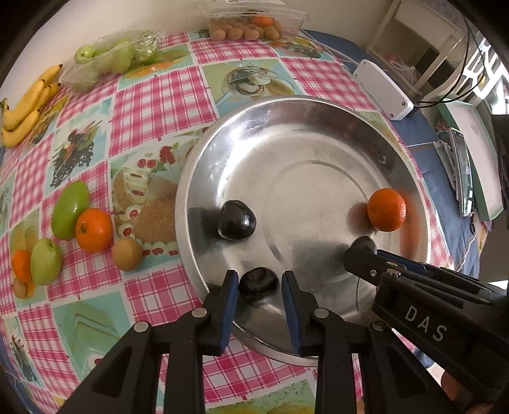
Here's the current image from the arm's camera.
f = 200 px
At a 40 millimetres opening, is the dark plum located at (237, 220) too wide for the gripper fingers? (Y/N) N
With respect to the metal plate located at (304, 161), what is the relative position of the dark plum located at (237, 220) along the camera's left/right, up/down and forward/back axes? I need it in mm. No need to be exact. left: 58 millimetres, down: 57 millimetres and back: 43 millimetres
